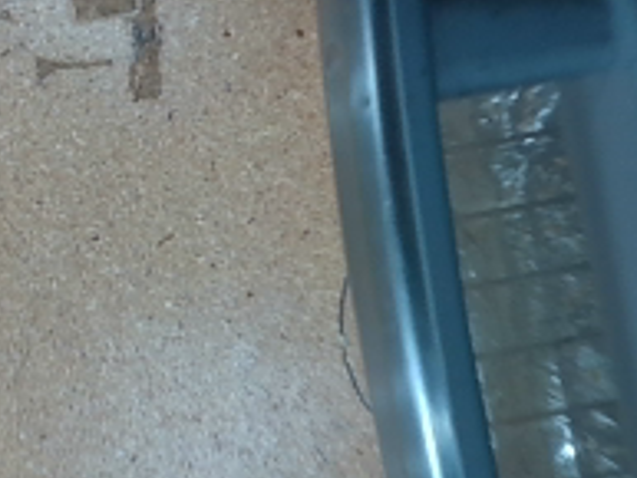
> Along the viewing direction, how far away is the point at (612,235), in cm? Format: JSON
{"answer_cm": 16.7}
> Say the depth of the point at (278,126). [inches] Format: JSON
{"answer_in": 15.5}
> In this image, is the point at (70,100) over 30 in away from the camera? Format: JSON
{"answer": false}
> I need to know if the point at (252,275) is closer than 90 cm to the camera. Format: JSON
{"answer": true}
